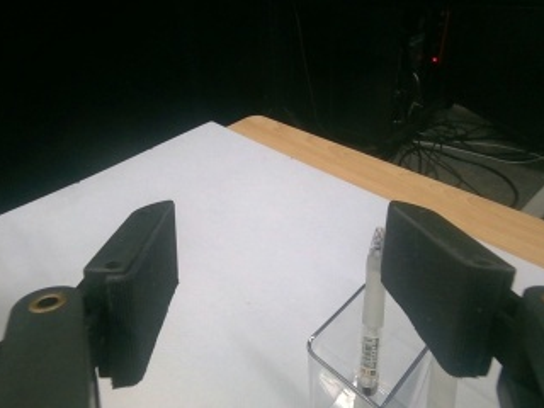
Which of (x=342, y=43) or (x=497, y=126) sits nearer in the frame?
(x=342, y=43)

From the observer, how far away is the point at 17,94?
843 mm

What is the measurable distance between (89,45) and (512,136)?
1881 mm

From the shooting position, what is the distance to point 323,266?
1.209 feet

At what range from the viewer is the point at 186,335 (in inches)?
12.27

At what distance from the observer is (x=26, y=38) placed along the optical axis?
825 millimetres

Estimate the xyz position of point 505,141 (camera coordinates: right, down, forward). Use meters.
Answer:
(1.110, -0.296, 1.850)

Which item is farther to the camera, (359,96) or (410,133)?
(410,133)

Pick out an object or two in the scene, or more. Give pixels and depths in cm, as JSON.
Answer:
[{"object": "white pen", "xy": [373, 313], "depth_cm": 21.0}, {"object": "holder", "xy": [366, 374], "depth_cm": 21.6}]

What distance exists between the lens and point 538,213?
4.627ft

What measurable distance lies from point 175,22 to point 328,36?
68.2 centimetres

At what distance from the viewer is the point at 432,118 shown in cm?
202.6

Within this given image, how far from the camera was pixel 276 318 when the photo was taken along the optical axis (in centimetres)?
32.3

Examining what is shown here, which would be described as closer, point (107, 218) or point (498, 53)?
point (107, 218)

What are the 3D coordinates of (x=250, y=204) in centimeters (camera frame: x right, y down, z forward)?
(-2.7, 0.1, 45.6)

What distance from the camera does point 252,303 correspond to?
337 mm

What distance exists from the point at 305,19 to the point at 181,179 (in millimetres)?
1145

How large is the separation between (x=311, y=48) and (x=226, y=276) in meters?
1.333
